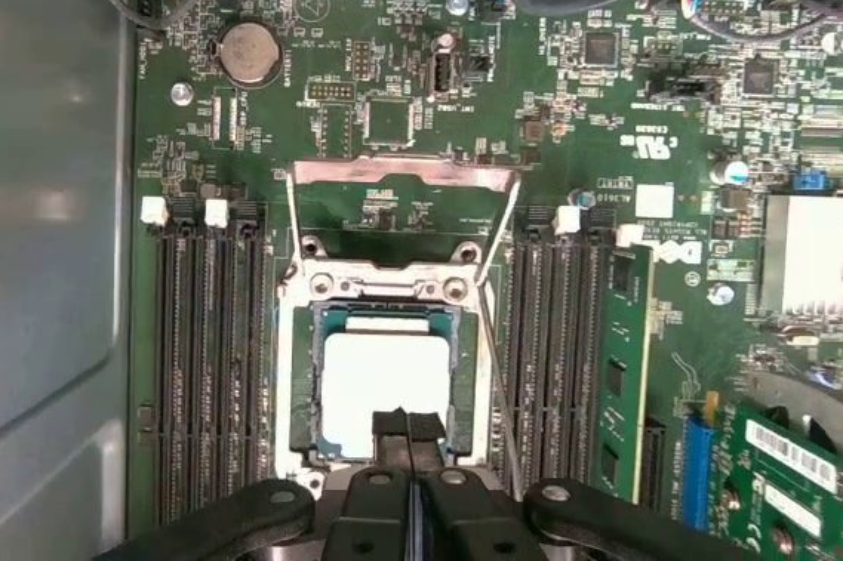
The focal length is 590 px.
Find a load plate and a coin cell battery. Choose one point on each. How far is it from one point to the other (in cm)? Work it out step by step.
Load plate: pixel (403, 170), depth ~ 20.4 cm
Coin cell battery: pixel (252, 52), depth ~ 20.0 cm
Difference in the image plane ~ 6.6 cm
Depth difference = 20.4 - 20.0 = 0.4 cm
Distance = sqrt(difference in the image plane**2 + depth difference**2) = sqrt(6.6**2 + 0.4**2) = 6.6 cm
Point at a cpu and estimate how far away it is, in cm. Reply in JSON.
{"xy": [382, 375], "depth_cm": 20.3}
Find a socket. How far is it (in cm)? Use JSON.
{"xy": [298, 372], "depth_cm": 21.0}
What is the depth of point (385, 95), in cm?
20.8
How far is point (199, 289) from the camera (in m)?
0.205
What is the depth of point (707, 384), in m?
0.215
